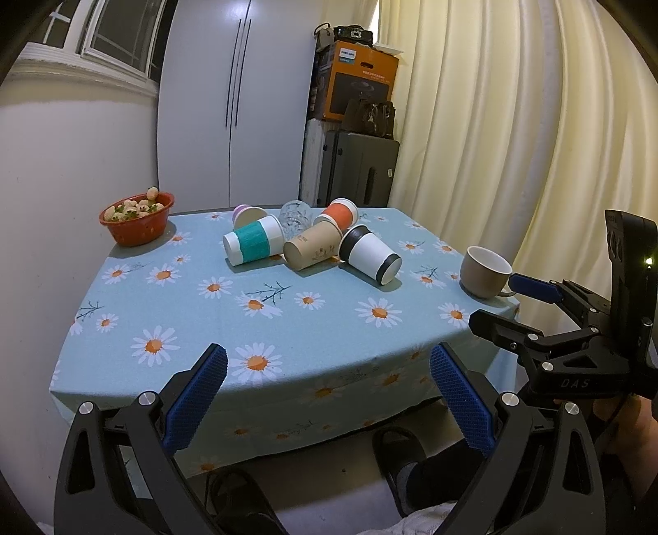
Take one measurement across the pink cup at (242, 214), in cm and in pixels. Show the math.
Real size ≈ 5.7 cm
Opposite edges: (231, 220), (260, 207)
Apparent size = √((260 − 231)² + (220 − 207)²) = 32 px
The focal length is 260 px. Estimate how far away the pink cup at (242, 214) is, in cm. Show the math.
Distance = focal length × real size ÷ apparent size = 260 × 5.7 ÷ 32 = 46.3 cm
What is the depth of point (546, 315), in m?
0.700
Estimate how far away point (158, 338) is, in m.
0.253
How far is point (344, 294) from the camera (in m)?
0.383
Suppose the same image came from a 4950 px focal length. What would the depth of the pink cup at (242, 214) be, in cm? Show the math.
Distance = focal length × real size ÷ apparent size = 4950 × 5.7 ÷ 32 = 881.7 cm
